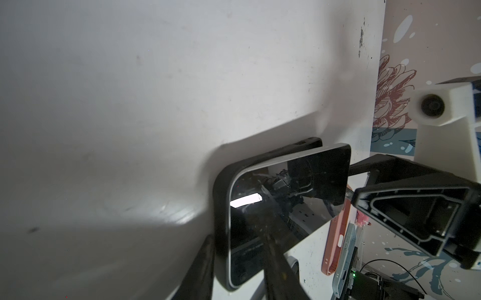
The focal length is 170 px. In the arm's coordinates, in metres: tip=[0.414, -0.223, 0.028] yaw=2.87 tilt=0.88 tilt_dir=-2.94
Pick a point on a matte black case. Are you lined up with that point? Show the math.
Matte black case: pixel (224, 179)
Where the gripper would land if it went straight down: (238, 243)
Error right in the image ≈ -0.006 m
Error up in the image ≈ 0.035 m
Image right, in the arm's axes = (cos(yaw), sin(yaw)) = (cos(2.87), sin(2.87)) = (-0.963, 0.268)
Image up, in the arm's axes = (-sin(yaw), cos(yaw)) = (-0.268, -0.963)
Move = error right × image right + error up × image up = -0.006 × (-0.963, 0.268) + 0.035 × (-0.268, -0.963) = (-0.004, -0.035) m
New position = tip + move = (0.414, -0.223) + (-0.004, -0.035) = (0.410, -0.258) m
Distance to move = √((-0.004)² + (-0.035)²) = 0.035 m
Lined up (within 0.02 m)? 0.035 ≥ 0.02, so no
